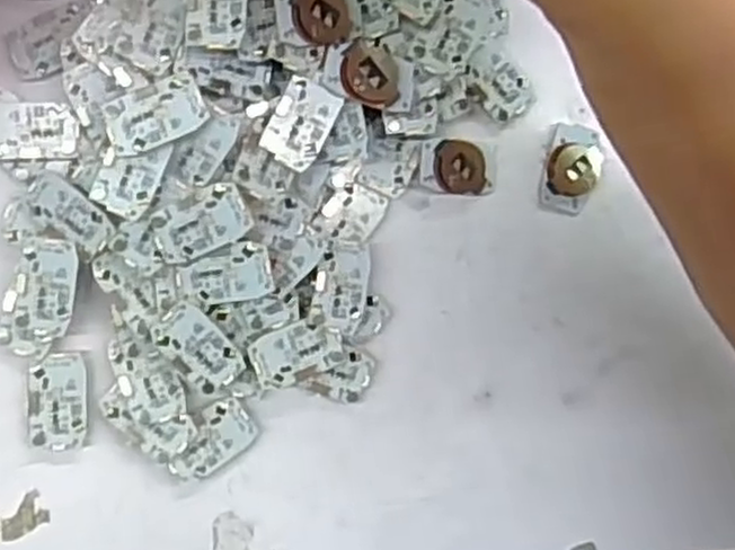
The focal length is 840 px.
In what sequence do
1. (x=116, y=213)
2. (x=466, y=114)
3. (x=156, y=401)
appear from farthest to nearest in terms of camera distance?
(x=466, y=114)
(x=156, y=401)
(x=116, y=213)

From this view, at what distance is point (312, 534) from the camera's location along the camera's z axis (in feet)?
0.959

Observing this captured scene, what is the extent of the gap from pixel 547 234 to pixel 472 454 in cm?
7.9

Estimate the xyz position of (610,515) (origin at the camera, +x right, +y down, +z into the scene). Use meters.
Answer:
(0.080, 0.081, 0.320)

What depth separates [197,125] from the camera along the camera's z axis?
24.3cm

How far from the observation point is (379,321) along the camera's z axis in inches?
11.32

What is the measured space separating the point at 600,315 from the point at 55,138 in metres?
0.195

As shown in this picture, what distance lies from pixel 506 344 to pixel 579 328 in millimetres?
28

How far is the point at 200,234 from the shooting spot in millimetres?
250

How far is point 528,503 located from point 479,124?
130 mm

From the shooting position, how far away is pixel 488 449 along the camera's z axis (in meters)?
0.306

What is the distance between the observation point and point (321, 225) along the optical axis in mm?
280

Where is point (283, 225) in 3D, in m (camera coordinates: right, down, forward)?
(-0.026, -0.015, 0.261)

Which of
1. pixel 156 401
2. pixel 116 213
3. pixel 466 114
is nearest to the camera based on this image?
pixel 116 213

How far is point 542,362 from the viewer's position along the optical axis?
12.16 inches

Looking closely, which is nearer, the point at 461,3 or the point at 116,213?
the point at 116,213

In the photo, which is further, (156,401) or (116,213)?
(156,401)

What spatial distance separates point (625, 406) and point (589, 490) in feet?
0.103

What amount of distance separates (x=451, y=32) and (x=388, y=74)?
2.8 cm

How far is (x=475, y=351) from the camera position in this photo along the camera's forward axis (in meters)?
0.302

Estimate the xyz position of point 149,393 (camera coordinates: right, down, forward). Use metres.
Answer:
(-0.070, 0.038, 0.265)

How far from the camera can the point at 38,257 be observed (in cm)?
24.7

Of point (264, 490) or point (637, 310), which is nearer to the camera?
point (264, 490)
